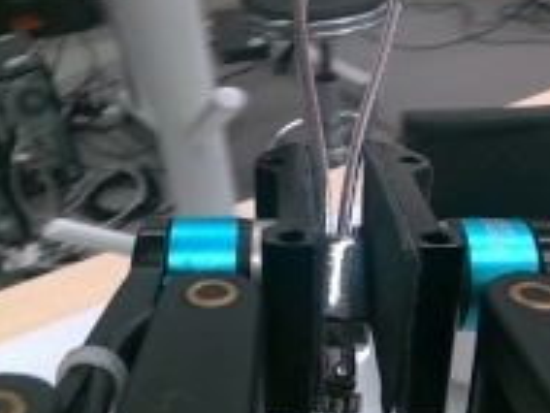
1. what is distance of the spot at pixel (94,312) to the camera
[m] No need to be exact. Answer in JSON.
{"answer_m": 0.4}
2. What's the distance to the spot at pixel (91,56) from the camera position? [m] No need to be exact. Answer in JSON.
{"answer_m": 2.4}
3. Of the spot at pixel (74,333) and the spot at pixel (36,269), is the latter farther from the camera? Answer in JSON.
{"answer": true}
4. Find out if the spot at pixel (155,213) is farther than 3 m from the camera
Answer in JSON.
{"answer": false}
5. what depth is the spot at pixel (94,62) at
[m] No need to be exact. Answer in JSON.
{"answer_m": 2.3}
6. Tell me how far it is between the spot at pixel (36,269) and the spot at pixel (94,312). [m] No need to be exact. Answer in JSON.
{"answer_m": 1.1}
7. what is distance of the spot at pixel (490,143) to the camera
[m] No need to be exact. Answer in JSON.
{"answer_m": 0.3}
